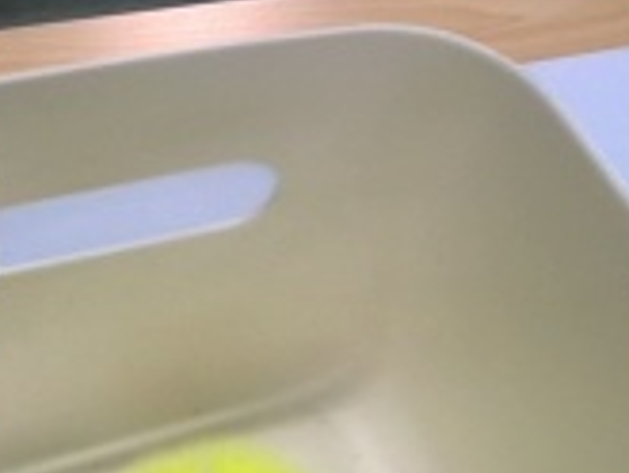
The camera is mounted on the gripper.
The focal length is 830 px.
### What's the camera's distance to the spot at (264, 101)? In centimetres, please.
20.0 cm.

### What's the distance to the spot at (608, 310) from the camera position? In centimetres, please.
19.6 cm.

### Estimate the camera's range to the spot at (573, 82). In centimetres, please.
41.2 cm.

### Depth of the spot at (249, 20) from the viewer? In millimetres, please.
439 mm.

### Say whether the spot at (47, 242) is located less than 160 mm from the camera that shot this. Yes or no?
No.

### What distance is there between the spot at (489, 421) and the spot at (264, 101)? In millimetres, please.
114 mm.

